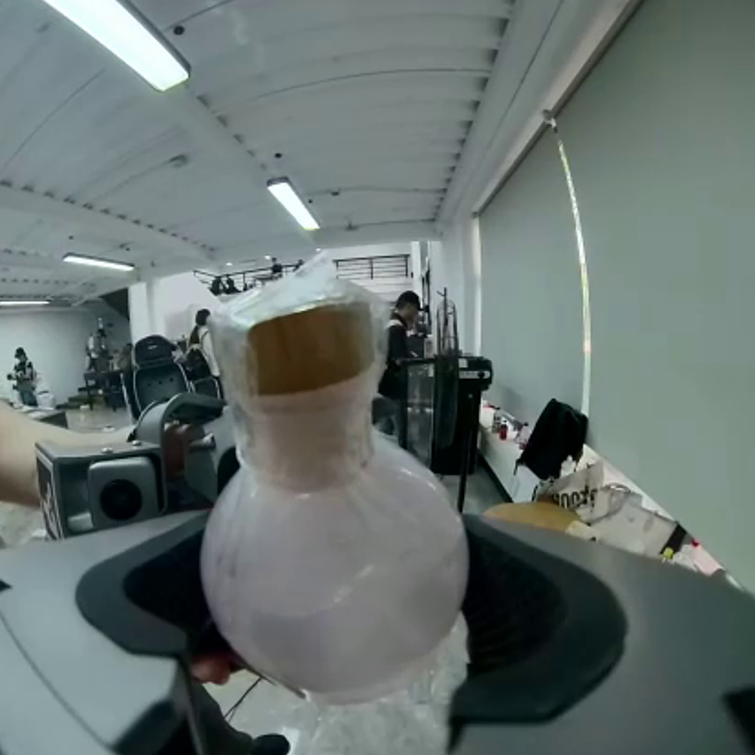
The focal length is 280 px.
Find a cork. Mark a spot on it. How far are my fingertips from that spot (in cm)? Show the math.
Where the fingertips would meet: at (327, 518), depth ≈ 10.7 cm
Cork: at (306, 350), depth ≈ 6.6 cm
Ahead = object depth - fingertip depth = 6.6 - 10.7 = -4.1 cm
Right of the fingertips ≈ -0.2 cm
Down from the fingertips ≈ -6.2 cm
Straight-line distance = sqrt(ahead^2 + right^2 + down^2) = sqrt((-4.1)^2 + (-0.2)^2 + (-6.2)^2) = 7.4 cm
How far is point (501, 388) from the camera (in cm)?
266.2
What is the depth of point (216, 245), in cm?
440.4
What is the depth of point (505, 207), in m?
2.086
